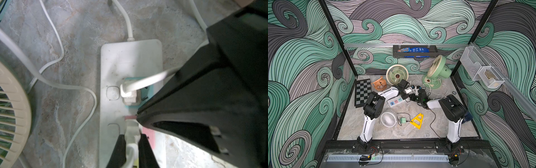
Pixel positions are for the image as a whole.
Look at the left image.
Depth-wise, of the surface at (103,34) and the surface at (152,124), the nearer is the surface at (152,124).
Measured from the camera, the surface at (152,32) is 14.5 cm away.
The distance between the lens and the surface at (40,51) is 16.9 cm.
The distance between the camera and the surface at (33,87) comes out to 16.5 cm.
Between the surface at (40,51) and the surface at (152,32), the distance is 19.9 cm.
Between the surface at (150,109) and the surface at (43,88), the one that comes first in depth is the surface at (150,109).
